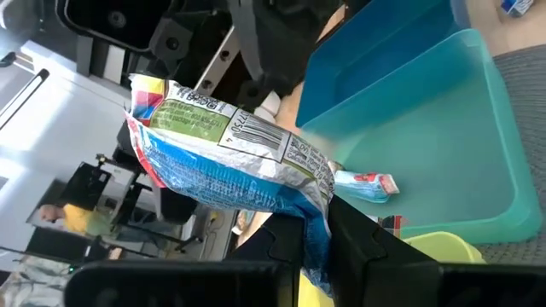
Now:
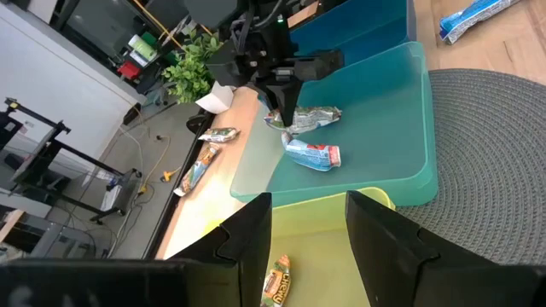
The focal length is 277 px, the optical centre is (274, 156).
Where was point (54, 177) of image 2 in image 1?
[141, 214]
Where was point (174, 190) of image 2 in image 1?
[233, 227]
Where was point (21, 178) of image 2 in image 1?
[116, 220]
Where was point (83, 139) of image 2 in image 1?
hidden
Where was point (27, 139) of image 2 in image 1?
[117, 185]
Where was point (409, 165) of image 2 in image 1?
[490, 185]
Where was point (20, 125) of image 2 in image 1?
[110, 175]
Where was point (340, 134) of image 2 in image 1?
[394, 152]
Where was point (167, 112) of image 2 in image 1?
hidden
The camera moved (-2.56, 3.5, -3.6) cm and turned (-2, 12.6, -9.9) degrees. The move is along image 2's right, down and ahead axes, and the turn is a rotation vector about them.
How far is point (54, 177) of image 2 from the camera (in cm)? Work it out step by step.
In image 1: (141, 214)
Lens distortion: small
Without the rotation = (141, 214) rotated by (2, -12.6, 9.9) degrees = (48, 179)
Disparity in x = 48 − 54 = -6 px, too small to triangulate
Depth ≈ 345.1 cm
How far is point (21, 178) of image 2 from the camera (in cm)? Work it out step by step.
In image 1: (116, 220)
Lens distortion: small
Without the rotation = (116, 220) rotated by (2, -12.6, 9.9) degrees = (14, 182)
Disparity in x = 14 − 21 = -7 px, too small to triangulate
Depth ≈ 255.5 cm
